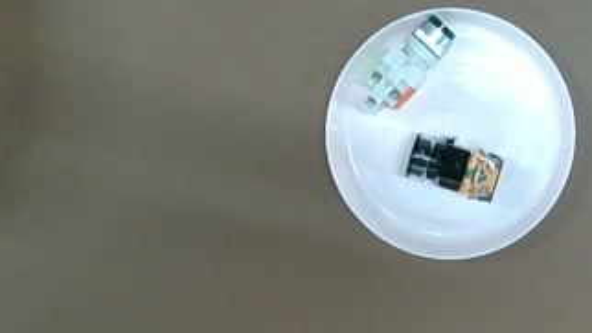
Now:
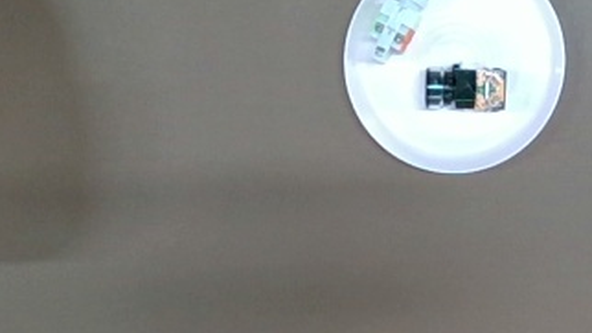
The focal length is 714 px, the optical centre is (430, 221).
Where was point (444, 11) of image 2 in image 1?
[452, 78]
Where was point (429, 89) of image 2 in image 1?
[414, 157]
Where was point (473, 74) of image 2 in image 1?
[466, 155]
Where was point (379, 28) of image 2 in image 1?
[377, 77]
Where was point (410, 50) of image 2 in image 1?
[405, 109]
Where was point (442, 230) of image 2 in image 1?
[388, 311]
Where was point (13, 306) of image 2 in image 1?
out of view
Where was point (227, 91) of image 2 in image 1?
[195, 96]
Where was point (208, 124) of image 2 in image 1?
[165, 126]
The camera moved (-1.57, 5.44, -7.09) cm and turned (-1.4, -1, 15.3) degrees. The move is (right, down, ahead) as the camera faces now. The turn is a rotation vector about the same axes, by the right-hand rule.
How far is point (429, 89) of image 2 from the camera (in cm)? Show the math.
Same point in image 1: (414, 157)
Lens distortion: small
Corrected for the turn = (414, 157) rotated by (1.4, 1, -15.3) degrees = (408, 144)
Shift in y = 144 - 89 = 55 px
Pixels from centre = 144 - 221 = -77 px
Depth = (focal length · move down - pixels from centre · move ahead) / shift = (714 · 5.44 - (-77) · (-7.09)) / 55 = (3884.16 - 545.93) / 55 = 3338.23 / 55 = 60.7 cm
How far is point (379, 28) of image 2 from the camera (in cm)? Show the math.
Same point in image 1: (377, 77)
Lens distortion: small
Corrected for the turn = (377, 77) rotated by (1.4, 1, -15.3) degrees = (351, 77)
Shift in y = 77 - 28 = 49 px
Pixels from centre = 77 - 221 = -144 px
Depth = (focal length · move down - pixels from centre · move ahead) / shift = (714 · 5.44 - (-144) · (-7.09)) / 49 = (3884.16 - 1020.96) / 49 = 2863.2 / 49 = 58.4 cm
